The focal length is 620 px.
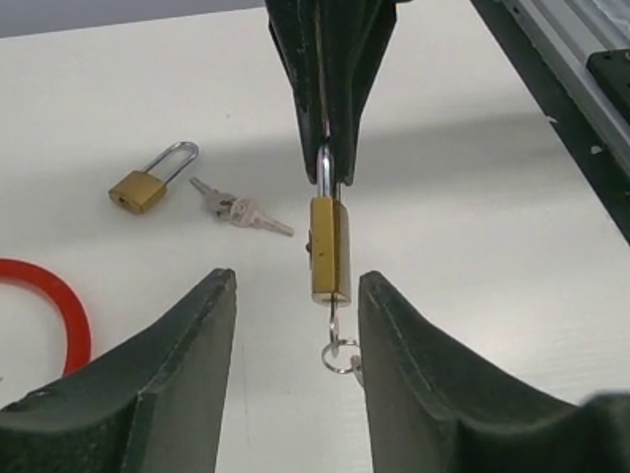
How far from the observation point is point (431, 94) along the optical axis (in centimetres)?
49.0

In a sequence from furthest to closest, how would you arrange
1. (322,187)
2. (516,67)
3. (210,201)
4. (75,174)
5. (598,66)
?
(516,67)
(598,66)
(75,174)
(210,201)
(322,187)

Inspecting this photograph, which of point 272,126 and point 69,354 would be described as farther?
point 272,126

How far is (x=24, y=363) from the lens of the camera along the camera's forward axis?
0.34 meters

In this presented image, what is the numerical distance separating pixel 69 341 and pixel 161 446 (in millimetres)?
289

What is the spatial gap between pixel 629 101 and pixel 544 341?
22.4cm

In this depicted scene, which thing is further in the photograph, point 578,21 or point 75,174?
point 578,21

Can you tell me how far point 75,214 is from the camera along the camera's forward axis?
1.374ft

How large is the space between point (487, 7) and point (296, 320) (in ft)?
1.38

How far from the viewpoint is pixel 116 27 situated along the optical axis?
58.5cm

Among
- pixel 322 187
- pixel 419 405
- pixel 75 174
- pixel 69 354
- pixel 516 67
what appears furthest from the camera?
pixel 516 67

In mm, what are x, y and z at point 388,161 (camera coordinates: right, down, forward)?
(52, -54, 440)

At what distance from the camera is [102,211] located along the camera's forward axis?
420 millimetres

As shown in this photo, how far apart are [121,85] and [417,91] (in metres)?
0.25

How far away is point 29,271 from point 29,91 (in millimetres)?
217

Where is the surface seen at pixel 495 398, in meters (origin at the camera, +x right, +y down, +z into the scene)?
(0.022, 0.020, 0.077)

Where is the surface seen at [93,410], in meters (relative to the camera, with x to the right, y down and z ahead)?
(-0.025, 0.020, 0.071)

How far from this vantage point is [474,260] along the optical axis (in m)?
0.38

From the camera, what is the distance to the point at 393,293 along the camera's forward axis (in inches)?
5.09

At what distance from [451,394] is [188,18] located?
57.8 cm

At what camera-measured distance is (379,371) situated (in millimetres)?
113

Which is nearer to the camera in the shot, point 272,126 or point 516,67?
point 272,126

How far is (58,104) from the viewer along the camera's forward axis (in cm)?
50.6
